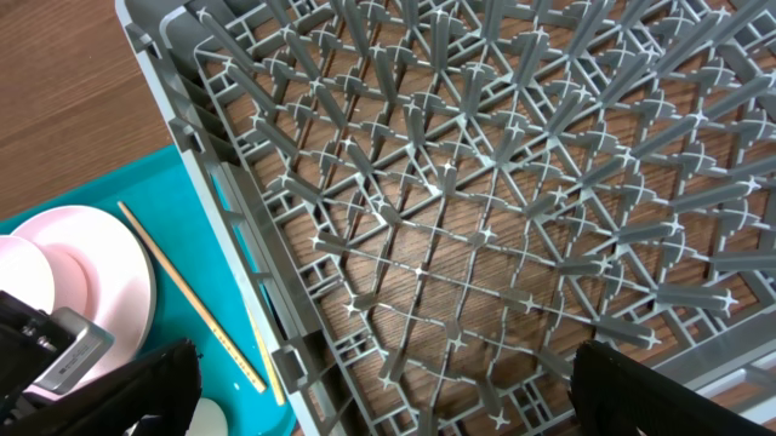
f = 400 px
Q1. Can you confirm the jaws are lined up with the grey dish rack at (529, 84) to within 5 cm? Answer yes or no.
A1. no

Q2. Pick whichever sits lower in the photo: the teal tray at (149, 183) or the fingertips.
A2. In the photo, the fingertips appear lower than the teal tray at (149, 183).

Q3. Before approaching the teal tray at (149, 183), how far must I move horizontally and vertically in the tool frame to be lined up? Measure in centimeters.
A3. The alignment correction needed for the teal tray at (149, 183) in the end effector's frame is 24.3 cm to the left and 6.5 cm down.

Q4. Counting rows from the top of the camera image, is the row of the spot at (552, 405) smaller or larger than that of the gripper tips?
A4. The row number is larger for the spot at (552, 405).

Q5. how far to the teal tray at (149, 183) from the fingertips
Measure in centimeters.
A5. The fingertips are 39.5 cm from the teal tray at (149, 183).

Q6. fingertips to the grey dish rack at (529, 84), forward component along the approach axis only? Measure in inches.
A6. About 11.5 in, forward only.

